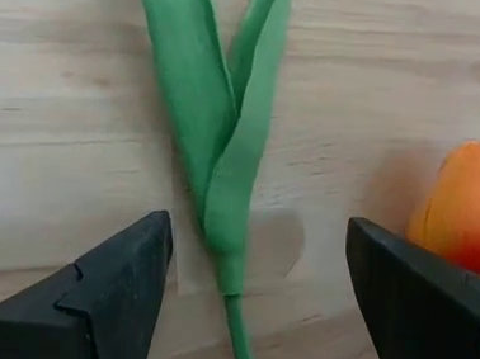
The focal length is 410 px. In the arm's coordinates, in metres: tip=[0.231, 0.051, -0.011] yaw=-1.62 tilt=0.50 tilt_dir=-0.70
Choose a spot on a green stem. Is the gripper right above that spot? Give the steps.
Green stem: pixel (243, 357)
Spot straight below the gripper: (262, 236)
Gap right in the picture: about -0.007 m
Gap up in the picture: about -0.029 m
Picture right, in the arm's axes = (cos(yaw), sin(yaw)) = (cos(-1.62), sin(-1.62)) = (-0.049, -0.999)
Picture up, in the arm's axes = (-sin(yaw), cos(yaw)) = (0.999, -0.049)
Move = gap right * picture right + gap up * picture up = -0.007 * (-0.049, -0.999) + (-0.029) * (0.999, -0.049) = (-0.029, 0.008) m
Target = tip + move = (0.231, 0.051) + (-0.029, 0.008) = (0.202, 0.059) m
Length of the move = sqrt((-0.029)^2 + 0.008^2) = 0.030 m
Lined up (within 0.02 m)? 0.030 >= 0.02, so no
